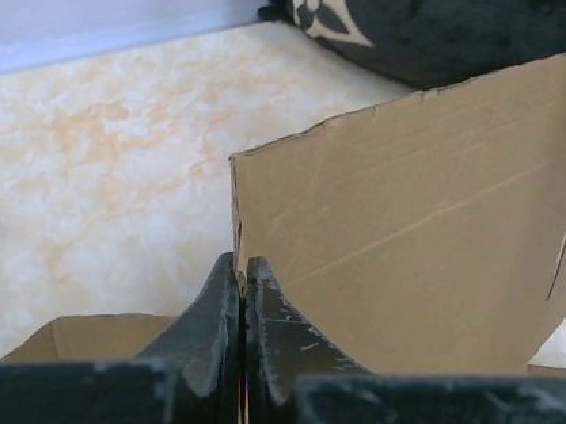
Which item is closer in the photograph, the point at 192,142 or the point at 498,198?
the point at 498,198

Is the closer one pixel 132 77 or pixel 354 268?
pixel 354 268

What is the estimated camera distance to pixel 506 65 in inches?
19.86

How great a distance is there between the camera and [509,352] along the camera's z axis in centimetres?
37.5

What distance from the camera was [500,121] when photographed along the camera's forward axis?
0.25m

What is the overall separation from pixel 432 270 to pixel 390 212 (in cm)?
5.6

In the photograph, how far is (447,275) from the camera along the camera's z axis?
274mm

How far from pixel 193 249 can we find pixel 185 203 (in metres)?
0.05

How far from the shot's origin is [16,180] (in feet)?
1.45

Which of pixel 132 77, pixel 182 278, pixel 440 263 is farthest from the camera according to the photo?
pixel 132 77

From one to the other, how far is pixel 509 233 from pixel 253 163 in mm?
186

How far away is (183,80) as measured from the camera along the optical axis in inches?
21.54

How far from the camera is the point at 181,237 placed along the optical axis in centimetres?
44.7

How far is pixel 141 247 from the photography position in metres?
0.43

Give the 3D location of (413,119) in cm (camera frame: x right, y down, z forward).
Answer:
(5.1, -3.6, 21.2)

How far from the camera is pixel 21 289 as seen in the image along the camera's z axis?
0.39 metres

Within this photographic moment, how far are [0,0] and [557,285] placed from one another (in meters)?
0.53

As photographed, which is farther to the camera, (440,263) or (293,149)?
(440,263)

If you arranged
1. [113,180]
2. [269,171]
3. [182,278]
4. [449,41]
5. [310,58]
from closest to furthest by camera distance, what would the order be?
[269,171]
[182,278]
[113,180]
[449,41]
[310,58]

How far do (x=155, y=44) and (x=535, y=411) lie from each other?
591 millimetres

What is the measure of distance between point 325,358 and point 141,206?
395mm

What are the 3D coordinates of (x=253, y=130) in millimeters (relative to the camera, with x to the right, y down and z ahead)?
(-31, -82, 530)

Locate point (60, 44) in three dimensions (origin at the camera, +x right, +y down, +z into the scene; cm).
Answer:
(-23.5, -17.7, 53.9)
